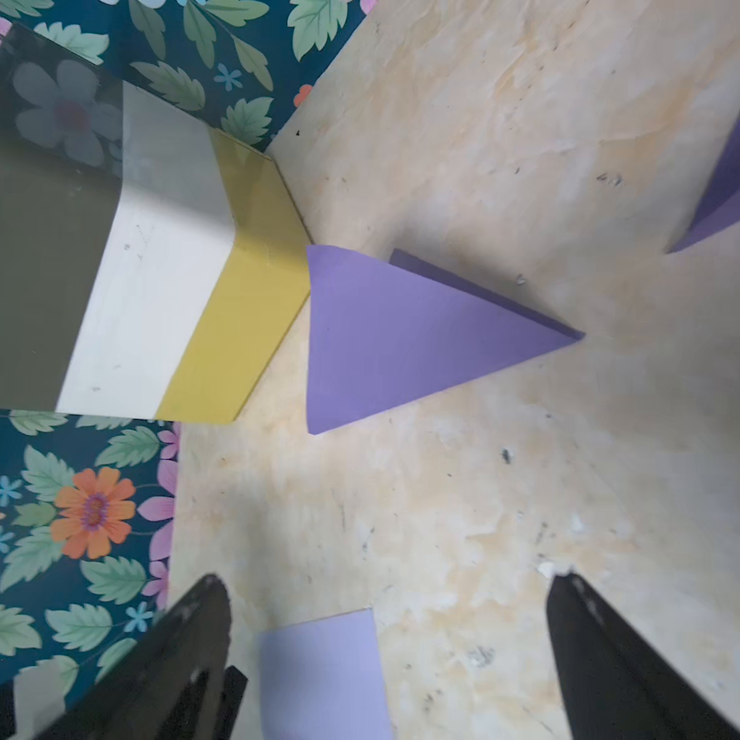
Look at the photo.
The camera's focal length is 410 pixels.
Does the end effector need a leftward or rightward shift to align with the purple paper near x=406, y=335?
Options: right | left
right
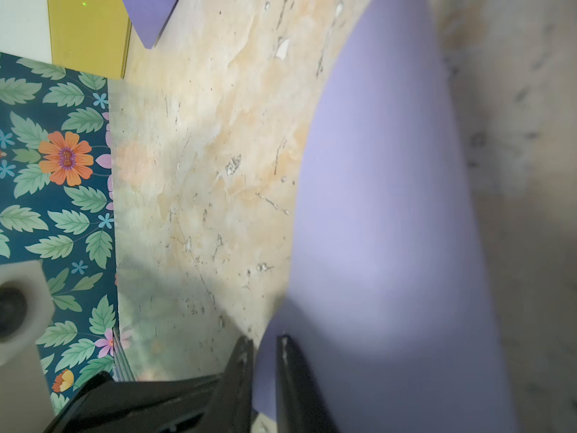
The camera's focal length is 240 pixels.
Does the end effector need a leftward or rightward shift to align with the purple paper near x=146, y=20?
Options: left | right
left
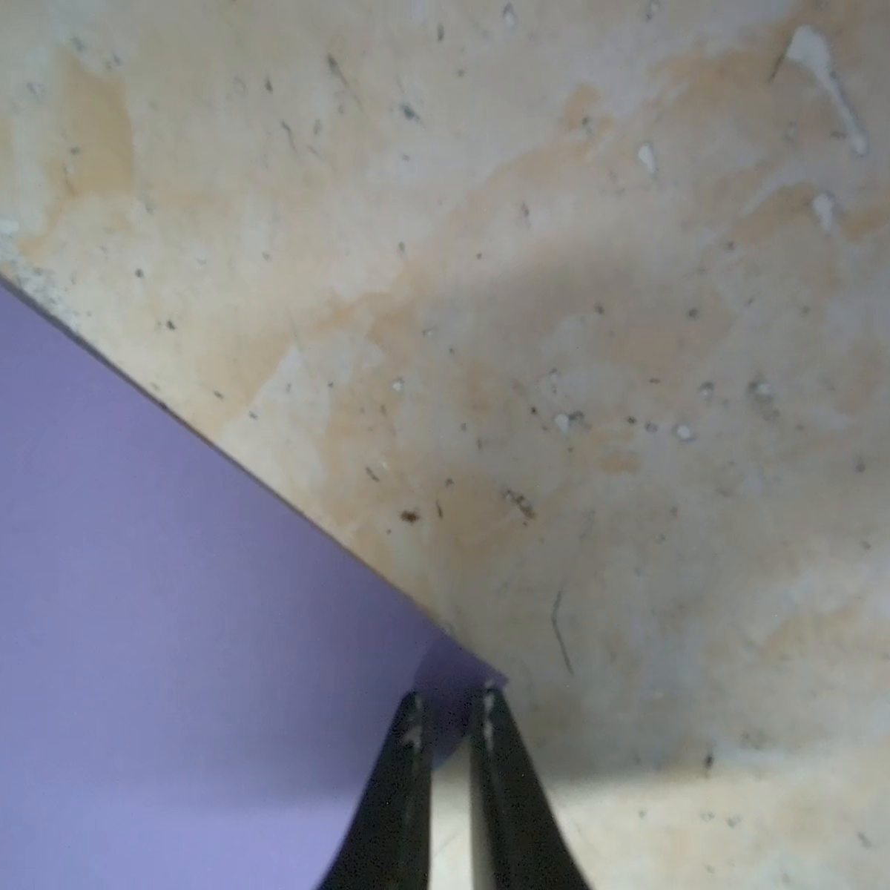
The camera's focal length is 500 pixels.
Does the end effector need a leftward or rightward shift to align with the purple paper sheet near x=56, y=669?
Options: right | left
left
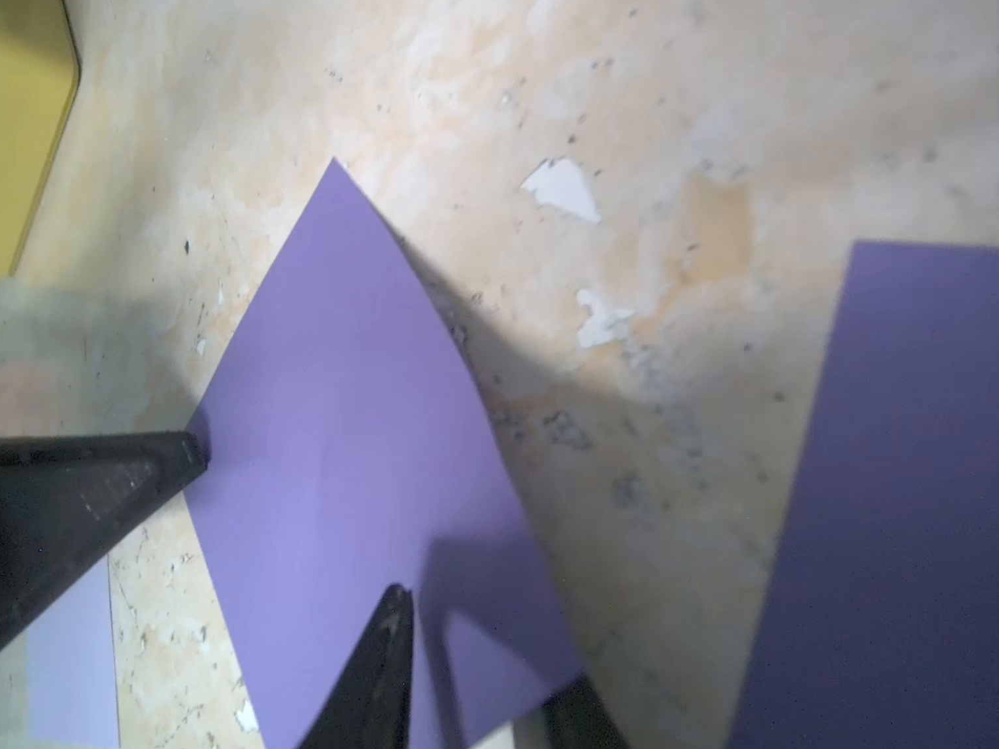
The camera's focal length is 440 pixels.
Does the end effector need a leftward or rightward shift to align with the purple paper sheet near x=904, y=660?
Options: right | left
right
